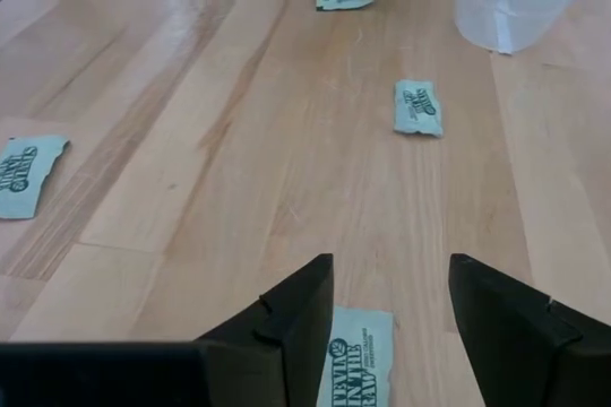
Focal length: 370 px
The approach-axis offset between the TCP and the sachet at <359, 367> is 33 mm.
Compared with the fingertips, the sachet at <359, 367> sits off to the side by 8 mm to the left.
